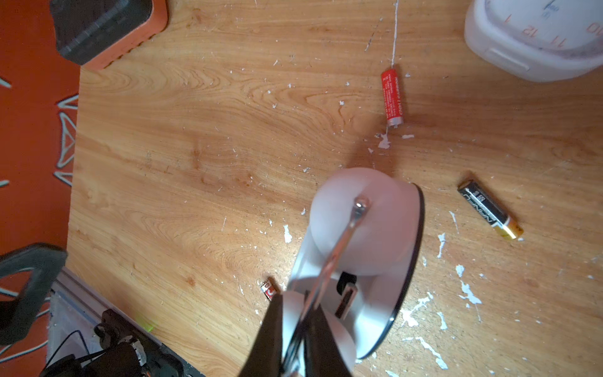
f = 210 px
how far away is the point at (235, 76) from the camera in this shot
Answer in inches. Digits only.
10.7
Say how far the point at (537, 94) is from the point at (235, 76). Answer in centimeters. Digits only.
29.4
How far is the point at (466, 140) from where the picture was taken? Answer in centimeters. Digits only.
18.2
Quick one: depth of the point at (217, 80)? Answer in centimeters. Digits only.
28.2
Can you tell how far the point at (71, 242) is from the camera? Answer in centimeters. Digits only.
43.3
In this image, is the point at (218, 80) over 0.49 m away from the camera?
No.
